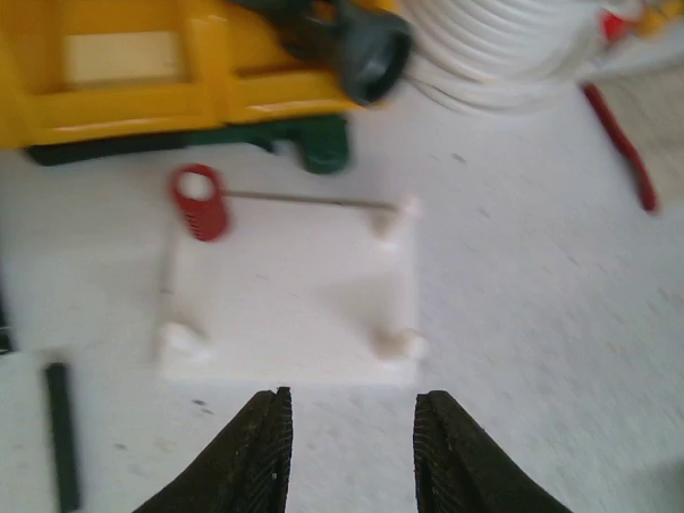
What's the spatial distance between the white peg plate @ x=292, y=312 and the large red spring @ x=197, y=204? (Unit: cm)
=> 9.6
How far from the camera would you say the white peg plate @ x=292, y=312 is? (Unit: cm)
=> 29.7
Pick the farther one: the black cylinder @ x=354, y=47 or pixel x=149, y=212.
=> pixel x=149, y=212
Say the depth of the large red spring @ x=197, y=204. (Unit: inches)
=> 9.6
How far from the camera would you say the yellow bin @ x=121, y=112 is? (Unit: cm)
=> 28.4
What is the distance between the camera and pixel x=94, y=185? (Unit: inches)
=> 12.0
